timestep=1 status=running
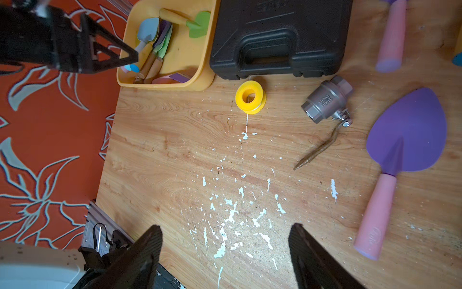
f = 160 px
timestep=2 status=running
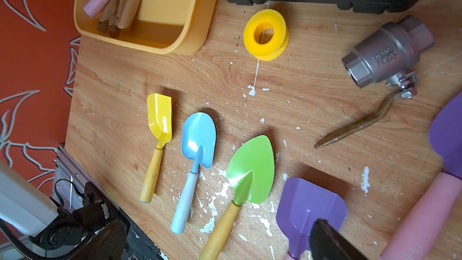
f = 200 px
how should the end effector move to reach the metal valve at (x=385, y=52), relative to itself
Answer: Right by 15.9 centimeters; up by 5.8 centimeters; forward by 13.2 centimeters.
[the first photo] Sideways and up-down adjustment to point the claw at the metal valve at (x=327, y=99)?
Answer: Right by 14.8 centimeters; up by 3.2 centimeters.
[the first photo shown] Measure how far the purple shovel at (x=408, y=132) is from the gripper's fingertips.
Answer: ~28.3 centimeters.
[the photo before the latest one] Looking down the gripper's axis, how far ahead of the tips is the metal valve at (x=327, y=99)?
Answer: ~17.8 centimeters.
